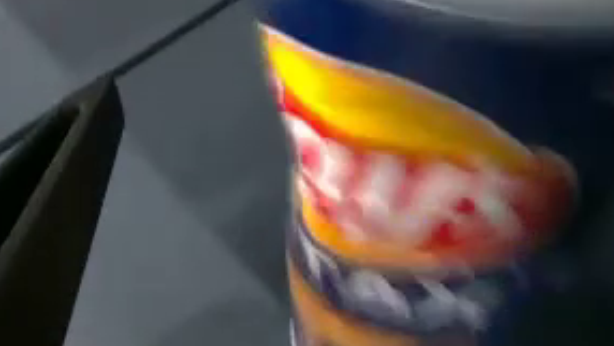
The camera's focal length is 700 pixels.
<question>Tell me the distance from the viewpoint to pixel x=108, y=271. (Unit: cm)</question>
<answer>26.0 cm</answer>
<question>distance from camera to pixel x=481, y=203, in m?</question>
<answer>0.080 m</answer>
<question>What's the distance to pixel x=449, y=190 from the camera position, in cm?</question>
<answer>7.9 cm</answer>
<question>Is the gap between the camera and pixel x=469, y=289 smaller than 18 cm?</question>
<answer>yes</answer>
